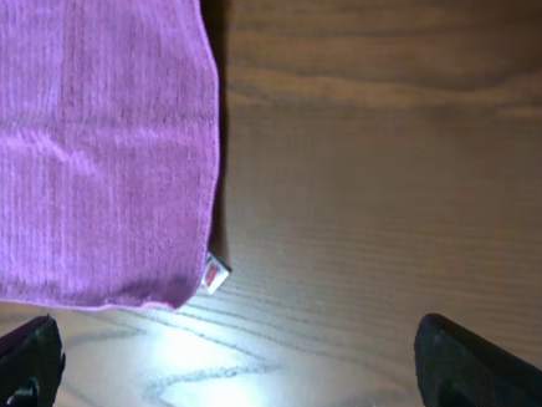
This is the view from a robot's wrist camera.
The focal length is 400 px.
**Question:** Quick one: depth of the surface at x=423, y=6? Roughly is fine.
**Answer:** ~10 inches

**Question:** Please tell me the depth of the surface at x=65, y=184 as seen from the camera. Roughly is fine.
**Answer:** ~12 inches

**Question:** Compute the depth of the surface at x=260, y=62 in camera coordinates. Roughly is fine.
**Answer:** ~11 inches

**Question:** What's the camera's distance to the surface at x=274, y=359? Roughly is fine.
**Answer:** ~11 inches

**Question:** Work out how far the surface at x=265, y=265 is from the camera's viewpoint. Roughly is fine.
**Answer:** ~11 inches

